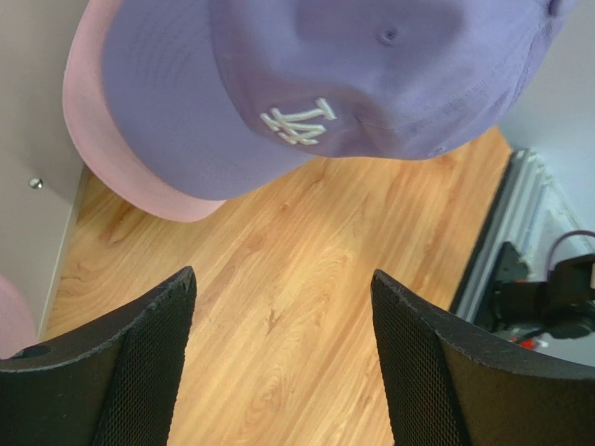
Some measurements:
**Question:** Of the point at 66,368 and the point at 480,180, which sits deeper in the scene?
**Answer:** the point at 480,180

**Question:** which one is more distant the point at 116,155 or the point at 574,75
**Answer:** the point at 574,75

**Question:** Figure out whether the point at 568,48 or the point at 528,116 is nearer the camera.
**Answer:** the point at 568,48

**Question:** depth from camera for the point at 482,145
**Answer:** 0.643 meters

**Question:** Any idea how far the point at 574,75 is from the point at 528,116?
**Answer:** 0.091 meters

**Question:** Between the point at 482,145 and the point at 116,155, what's the distance?
**Answer:** 0.576 meters

